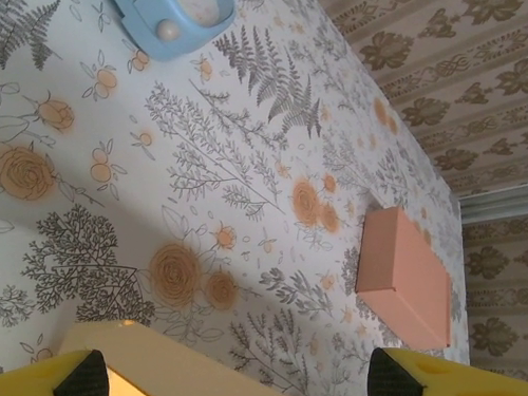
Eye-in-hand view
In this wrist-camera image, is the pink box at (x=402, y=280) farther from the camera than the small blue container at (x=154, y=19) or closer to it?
farther
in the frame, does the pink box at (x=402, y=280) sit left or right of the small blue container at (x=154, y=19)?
right
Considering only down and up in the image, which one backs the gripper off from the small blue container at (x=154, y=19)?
down
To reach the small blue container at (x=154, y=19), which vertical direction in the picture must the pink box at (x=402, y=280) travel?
up
